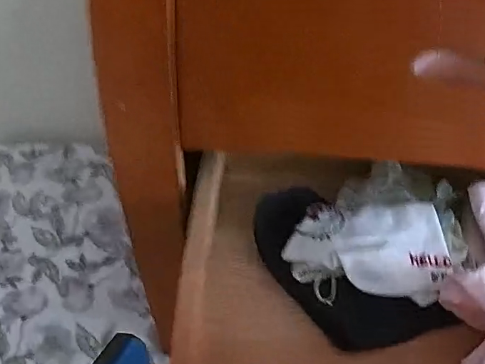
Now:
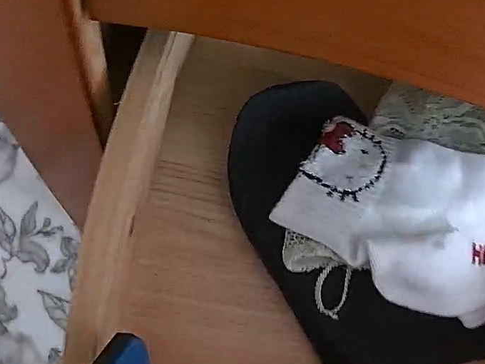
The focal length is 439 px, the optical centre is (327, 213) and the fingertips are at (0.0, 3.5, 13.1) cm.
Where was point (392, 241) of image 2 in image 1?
[352, 251]
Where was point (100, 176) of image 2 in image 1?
[186, 247]
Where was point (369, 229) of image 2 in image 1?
[338, 248]
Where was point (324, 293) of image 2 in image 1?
[321, 290]
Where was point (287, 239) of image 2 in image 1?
[293, 265]
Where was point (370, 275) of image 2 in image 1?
[346, 276]
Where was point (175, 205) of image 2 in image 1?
[225, 264]
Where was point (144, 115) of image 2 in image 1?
[207, 206]
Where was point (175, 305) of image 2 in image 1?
[230, 315]
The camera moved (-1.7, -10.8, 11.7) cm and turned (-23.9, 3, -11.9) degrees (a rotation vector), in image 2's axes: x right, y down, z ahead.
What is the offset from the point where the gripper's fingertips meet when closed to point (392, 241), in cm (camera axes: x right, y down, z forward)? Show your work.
In image 1: (352, 251)
Lens distortion: small
Without the rotation = (352, 251) rotated by (23.9, -3, 11.9) degrees = (341, 66)
Shift in y = 66 − 241 = -175 px
Pixels from centre = 66 − 213 = -147 px
Depth = (focal length × move down − pixels from centre × move ahead) ÷ shift = (439 × (-10.8) − (-147) × 11.7) ÷ (-175) = (-4741.2 − (-1719.9)) ÷ (-175) = -3021.3 ÷ (-175) = 17.3 cm
Right of the camera = (x − centre x) × depth ÷ focal length = (392 − 327) × 17.3 ÷ 439 = 2.6 cm
Down from the camera = (y − centre y) × depth ÷ focal length = (241 − 213) × 17.3 ÷ 439 = 1.1 cm
From the fingertips = (right, down, depth) − fingertips = (2.6, 1.1, 17.3) − (0.0, 3.5, 13.1) = (2.6, -2.4, 4.2) cm
If I closed now, would that point be between the fingertips? no
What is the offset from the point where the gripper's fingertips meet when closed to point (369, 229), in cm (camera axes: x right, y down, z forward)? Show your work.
In image 1: (338, 248)
Lens distortion: small
Without the rotation = (338, 248) rotated by (23.9, -3, 11.9) degrees = (327, 59)
Shift in y = 59 − 229 = -170 px
Pixels from centre = 59 − 213 = -154 px
Depth = (focal length × move down − pixels from centre × move ahead) ÷ shift = (439 × (-10.8) − (-154) × 11.7) ÷ (-170) = (-4741.2 − (-1801.8)) ÷ (-170) = -2939.4 ÷ (-170) = 17.3 cm
Right of the camera = (x − centre x) × depth ÷ focal length = (369 − 327) × 17.3 ÷ 439 = 1.7 cm
Down from the camera = (y − centre y) × depth ÷ focal length = (229 − 213) × 17.3 ÷ 439 = 0.6 cm
From the fingertips = (right, down, depth) − fingertips = (1.7, 0.6, 17.3) − (0.0, 3.5, 13.1) = (1.7, -2.9, 4.2) cm
If I closed now, would that point be between the fingertips? no
